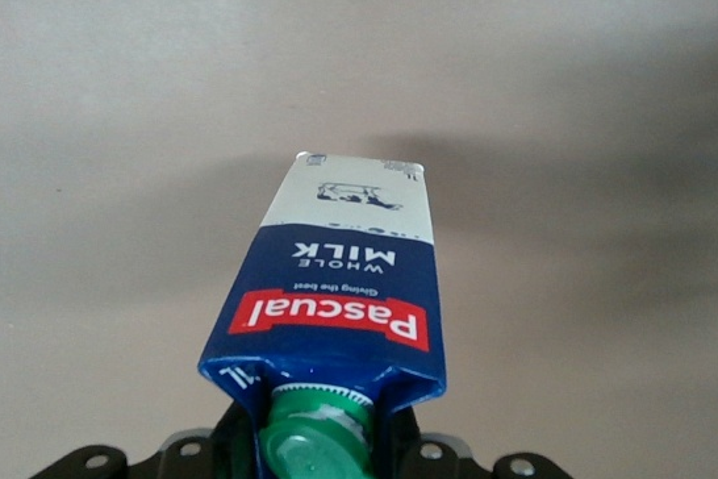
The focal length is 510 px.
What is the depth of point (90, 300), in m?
0.473
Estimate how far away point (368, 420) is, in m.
0.132
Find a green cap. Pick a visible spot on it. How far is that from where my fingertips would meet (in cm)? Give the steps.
Where the fingertips would meet: pixel (324, 427), depth: about 16.4 cm
Green cap: pixel (313, 440), depth: about 12.4 cm
Forward = object depth - fingertip depth = 12.4 - 16.4 = -4.0 cm
Right of the fingertips: about 0.0 cm
Down from the fingertips: about -1.2 cm
Distance = sqrt(forward^2 + right^2 + down^2) = sqrt((-4.0)^2 + 0.0^2 + (-1.2)^2) = 4.2 cm
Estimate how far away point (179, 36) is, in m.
0.384
